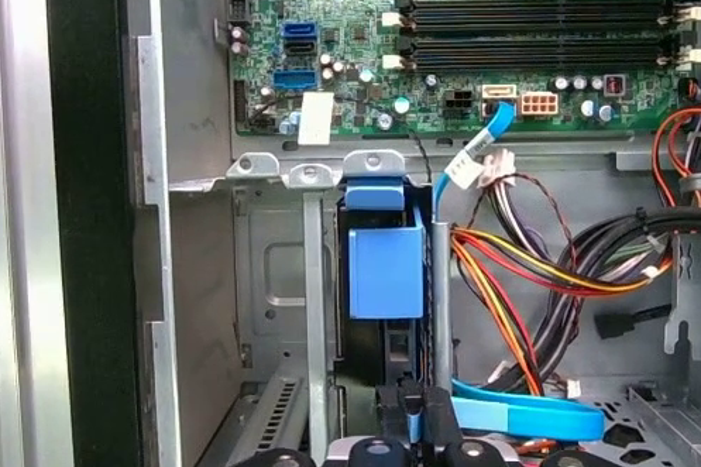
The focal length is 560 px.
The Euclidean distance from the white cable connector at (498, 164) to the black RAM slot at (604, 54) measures 8 cm.
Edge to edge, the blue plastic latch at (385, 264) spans 2 cm.
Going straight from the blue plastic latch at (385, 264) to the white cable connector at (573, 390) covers 21 cm.
